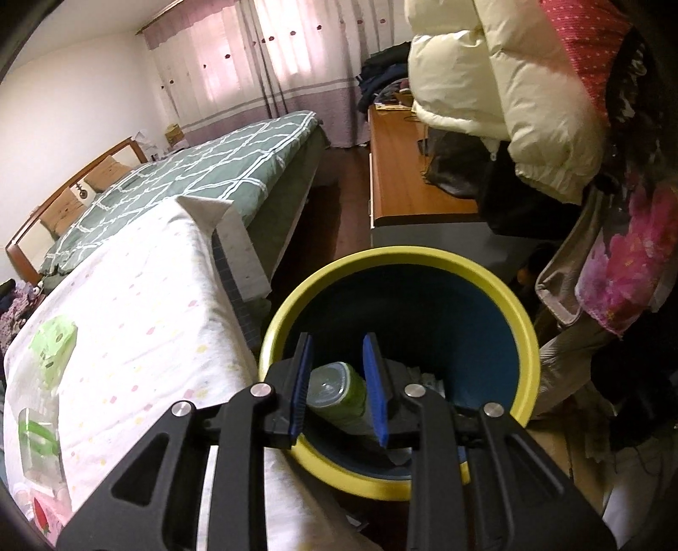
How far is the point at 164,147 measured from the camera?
2562 mm

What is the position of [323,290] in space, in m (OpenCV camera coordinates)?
(-0.013, 0.013, 0.266)

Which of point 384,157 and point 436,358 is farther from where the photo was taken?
point 384,157

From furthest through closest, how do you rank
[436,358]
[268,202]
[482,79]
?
[268,202] > [436,358] > [482,79]

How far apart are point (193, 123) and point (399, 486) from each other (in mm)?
3622

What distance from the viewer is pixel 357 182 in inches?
81.63

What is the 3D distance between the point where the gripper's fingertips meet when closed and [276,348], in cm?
10.3

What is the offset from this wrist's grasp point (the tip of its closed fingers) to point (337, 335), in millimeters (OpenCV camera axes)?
(0, 30, 163)

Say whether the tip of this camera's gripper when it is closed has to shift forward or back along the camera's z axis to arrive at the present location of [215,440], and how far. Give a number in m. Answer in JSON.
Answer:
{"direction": "back", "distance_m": 0.068}

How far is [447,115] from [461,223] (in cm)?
32.5

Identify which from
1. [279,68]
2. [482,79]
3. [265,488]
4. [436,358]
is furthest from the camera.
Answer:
[279,68]

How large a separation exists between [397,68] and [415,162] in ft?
5.291

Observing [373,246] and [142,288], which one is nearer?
[142,288]

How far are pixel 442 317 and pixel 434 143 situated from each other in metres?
0.455

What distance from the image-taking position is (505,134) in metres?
0.193

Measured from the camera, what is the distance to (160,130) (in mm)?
2440

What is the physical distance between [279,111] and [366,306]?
2.892 m

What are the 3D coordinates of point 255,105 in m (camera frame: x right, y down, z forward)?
(-0.902, -1.916, 2.353)

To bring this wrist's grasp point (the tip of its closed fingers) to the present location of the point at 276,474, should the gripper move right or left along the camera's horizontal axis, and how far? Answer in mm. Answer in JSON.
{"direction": "left", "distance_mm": 33}

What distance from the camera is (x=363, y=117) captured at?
2324 mm

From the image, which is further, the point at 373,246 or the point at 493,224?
the point at 373,246

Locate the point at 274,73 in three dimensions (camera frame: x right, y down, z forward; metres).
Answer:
(-0.663, -2.176, 2.096)

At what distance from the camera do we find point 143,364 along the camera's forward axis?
16.3 centimetres

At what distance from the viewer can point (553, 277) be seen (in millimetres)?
222

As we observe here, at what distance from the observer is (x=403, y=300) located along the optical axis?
29.0 cm

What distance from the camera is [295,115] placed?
1.743 meters

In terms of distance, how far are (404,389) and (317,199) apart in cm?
201.3
